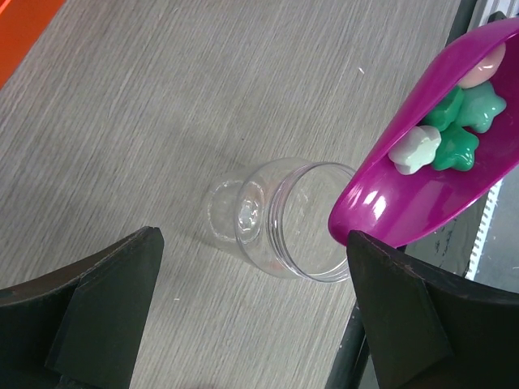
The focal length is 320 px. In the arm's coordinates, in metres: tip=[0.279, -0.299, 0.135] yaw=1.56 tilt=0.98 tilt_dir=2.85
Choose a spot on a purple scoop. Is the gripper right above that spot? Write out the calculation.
Purple scoop: pixel (399, 208)
Going straight down, the gripper lands at: (197, 224)
Error right in the picture ≈ 0.063 m
Error up in the picture ≈ 0.013 m
Picture right, in the arm's axes = (cos(yaw), sin(yaw)) = (cos(1.56), sin(1.56)) = (0.011, 1.000)
Picture up, in the arm's axes = (-sin(yaw), cos(yaw)) = (-1.000, 0.011)
Move = error right × picture right + error up × picture up = 0.063 × (0.011, 1.000) + 0.013 × (-1.000, 0.011) = (-0.012, 0.063) m
New position = tip + move = (0.279, -0.299) + (-0.012, 0.063) = (0.267, -0.236) m
Distance to move = √((-0.012)² + 0.063²) = 0.064 m
Lined up (within 0.02 m)? 0.064 ≥ 0.02, so no
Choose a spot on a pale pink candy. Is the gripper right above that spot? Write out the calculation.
Pale pink candy: pixel (485, 69)
Going straight down, the gripper lands at: (197, 224)
Error right in the picture ≈ 0.081 m
Error up in the picture ≈ 0.071 m
Picture right, in the arm's axes = (cos(yaw), sin(yaw)) = (cos(1.56), sin(1.56)) = (0.011, 1.000)
Picture up, in the arm's axes = (-sin(yaw), cos(yaw)) = (-1.000, 0.011)
Move = error right × picture right + error up × picture up = 0.081 × (0.011, 1.000) + 0.071 × (-1.000, 0.011) = (-0.070, 0.082) m
New position = tip + move = (0.279, -0.299) + (-0.070, 0.082) = (0.209, -0.217) m
Distance to move = √((-0.070)² + 0.082²) = 0.108 m
Lined up (within 0.02 m)? 0.108 ≥ 0.02, so no
